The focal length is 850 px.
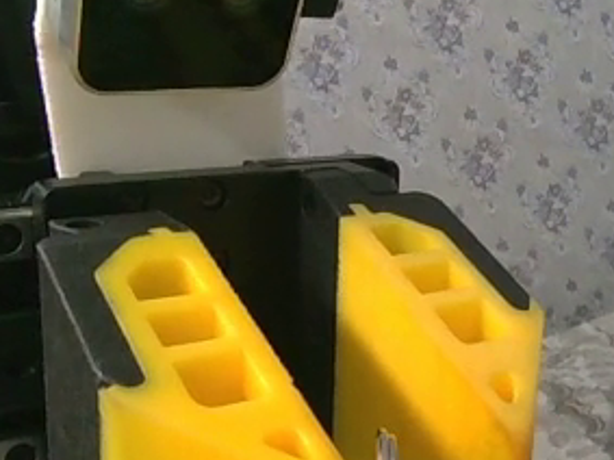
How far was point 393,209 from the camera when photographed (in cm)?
16.6

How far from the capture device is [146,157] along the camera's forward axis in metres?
0.17

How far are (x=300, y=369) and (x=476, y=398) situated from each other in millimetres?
63

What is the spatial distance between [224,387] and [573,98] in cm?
71.2

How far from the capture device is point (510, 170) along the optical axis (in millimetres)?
774

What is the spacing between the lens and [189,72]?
0.542ft

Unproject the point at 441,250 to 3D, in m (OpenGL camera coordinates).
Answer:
(0.025, -0.004, -0.155)

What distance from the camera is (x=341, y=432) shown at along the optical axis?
0.16 metres

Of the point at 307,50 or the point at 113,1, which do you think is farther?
the point at 307,50

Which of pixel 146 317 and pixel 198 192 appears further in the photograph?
pixel 198 192

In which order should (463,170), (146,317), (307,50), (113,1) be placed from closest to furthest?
(146,317)
(113,1)
(307,50)
(463,170)

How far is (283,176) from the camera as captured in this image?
0.17 m

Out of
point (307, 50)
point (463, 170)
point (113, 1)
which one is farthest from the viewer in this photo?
point (463, 170)

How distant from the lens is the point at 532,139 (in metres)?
0.77

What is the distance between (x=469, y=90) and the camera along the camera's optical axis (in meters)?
0.75

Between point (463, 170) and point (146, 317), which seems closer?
point (146, 317)

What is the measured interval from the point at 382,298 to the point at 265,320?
4.2cm

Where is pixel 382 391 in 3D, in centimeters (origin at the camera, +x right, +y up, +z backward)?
(1.3, -2.7, -14.4)

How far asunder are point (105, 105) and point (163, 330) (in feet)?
0.19

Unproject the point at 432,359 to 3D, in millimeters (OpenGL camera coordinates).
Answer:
(20, -20, -132)

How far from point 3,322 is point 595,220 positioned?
721 mm

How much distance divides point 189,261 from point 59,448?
0.113 feet

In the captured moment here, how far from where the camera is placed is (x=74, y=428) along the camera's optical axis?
124mm
